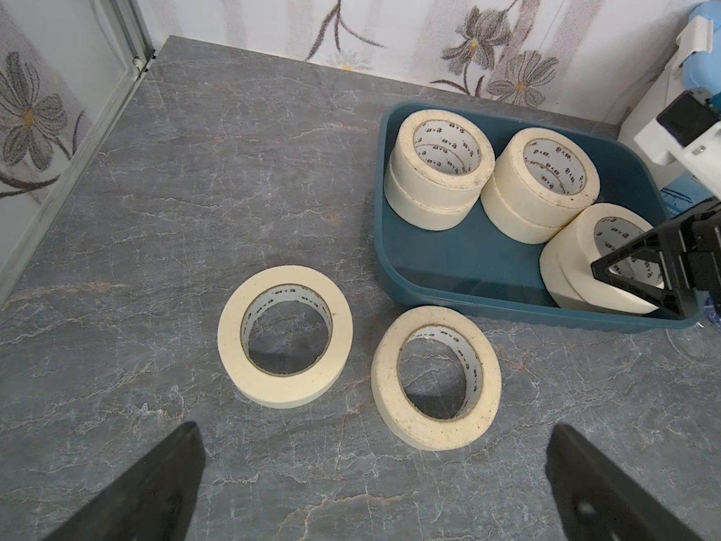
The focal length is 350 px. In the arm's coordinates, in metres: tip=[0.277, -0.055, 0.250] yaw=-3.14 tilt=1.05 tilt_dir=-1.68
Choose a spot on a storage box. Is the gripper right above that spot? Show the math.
Storage box: pixel (459, 248)
Where the gripper would land: (316, 471)
Offset right in the picture ~ 0.153 m
Offset up in the picture ~ 0.215 m
Picture right, in the arm's axes = (cos(yaw), sin(yaw)) = (cos(-3.14), sin(-3.14)) = (-1.000, -0.002)
Picture up, in the arm's axes = (-sin(yaw), cos(yaw)) = (0.002, -1.000)
Move = offset right * picture right + offset up * picture up = 0.153 * (-1.000, -0.002) + 0.215 * (0.002, -1.000) = (-0.153, -0.215) m
Goal = tip + move = (0.277, -0.055) + (-0.153, -0.215) = (0.124, -0.270) m
Distance to move = sqrt((-0.153)**2 + (-0.215)**2) = 0.264 m
Lined up (within 0.02 m)? 0.264 >= 0.02, so no
